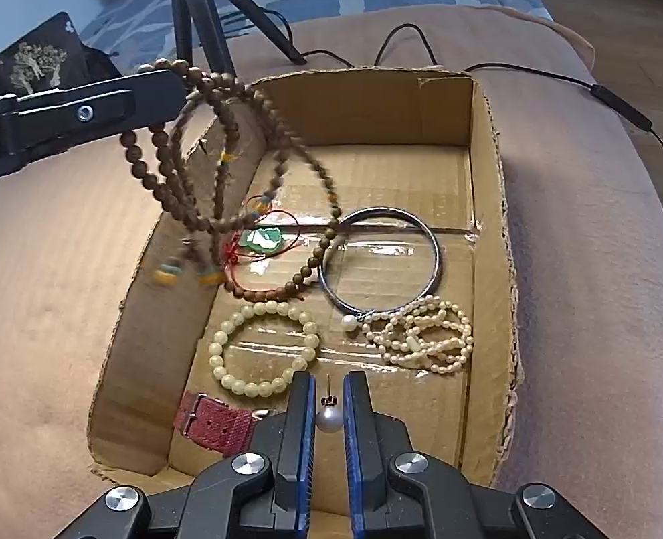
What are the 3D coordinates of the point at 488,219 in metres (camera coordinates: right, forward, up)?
(0.081, 0.201, 0.026)

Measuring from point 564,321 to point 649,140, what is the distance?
76.6cm

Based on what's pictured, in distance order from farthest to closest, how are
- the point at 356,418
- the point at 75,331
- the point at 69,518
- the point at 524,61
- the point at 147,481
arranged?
the point at 524,61
the point at 75,331
the point at 69,518
the point at 147,481
the point at 356,418

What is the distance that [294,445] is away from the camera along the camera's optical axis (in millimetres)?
86

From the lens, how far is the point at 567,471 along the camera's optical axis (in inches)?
6.45

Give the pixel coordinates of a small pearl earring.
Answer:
(329, 419)

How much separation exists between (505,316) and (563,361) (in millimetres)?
75

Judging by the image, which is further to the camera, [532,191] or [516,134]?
[516,134]

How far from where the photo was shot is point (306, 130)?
29.2 cm

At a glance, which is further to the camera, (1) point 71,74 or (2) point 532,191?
(1) point 71,74

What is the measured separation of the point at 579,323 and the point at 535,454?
79 mm

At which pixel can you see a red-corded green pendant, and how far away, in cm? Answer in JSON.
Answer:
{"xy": [264, 242], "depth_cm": 26.3}

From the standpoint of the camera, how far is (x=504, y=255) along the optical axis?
0.540 ft

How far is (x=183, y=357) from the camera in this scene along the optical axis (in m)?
0.22

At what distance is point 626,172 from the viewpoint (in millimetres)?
251

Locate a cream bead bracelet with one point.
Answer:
[264, 345]

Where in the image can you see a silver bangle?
(381, 262)

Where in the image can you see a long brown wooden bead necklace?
[217, 168]

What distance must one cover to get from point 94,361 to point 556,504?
286 millimetres

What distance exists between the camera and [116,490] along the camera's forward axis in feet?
0.21

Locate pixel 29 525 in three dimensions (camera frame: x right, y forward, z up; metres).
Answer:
(-0.218, 0.192, -0.183)

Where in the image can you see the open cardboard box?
(488, 208)

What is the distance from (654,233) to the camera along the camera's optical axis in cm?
22.2
